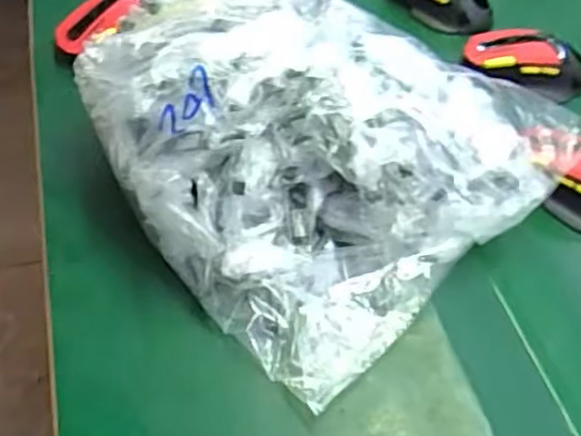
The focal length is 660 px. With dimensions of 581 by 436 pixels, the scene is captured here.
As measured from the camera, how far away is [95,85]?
465 millimetres

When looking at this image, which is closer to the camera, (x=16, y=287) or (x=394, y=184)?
(x=394, y=184)

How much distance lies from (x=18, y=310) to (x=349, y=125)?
36.30 inches

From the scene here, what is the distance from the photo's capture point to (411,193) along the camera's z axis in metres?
0.454

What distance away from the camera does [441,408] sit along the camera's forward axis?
414 millimetres

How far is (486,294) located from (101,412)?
10.17 inches

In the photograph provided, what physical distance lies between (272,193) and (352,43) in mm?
120

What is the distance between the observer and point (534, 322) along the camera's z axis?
0.450 m

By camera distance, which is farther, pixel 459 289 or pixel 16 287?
pixel 16 287

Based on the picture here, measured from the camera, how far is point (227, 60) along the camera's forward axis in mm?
432

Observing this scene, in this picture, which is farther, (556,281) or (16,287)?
(16,287)

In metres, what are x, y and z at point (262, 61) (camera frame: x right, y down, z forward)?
(-0.018, -0.102, 0.432)

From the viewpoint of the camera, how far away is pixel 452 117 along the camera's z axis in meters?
0.462

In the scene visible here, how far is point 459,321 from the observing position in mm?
445

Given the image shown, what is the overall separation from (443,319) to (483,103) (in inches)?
6.07

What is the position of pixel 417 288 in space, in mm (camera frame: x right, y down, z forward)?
(85, 47, 451)

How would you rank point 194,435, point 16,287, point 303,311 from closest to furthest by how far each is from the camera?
point 194,435 → point 303,311 → point 16,287

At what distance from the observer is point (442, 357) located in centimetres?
43.3

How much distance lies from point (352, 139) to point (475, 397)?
0.178m

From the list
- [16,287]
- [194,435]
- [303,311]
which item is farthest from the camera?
[16,287]

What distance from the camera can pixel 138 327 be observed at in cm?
43.7

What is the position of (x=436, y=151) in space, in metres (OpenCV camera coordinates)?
(0.097, -0.044, 0.445)

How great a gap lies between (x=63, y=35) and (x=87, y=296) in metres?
0.247
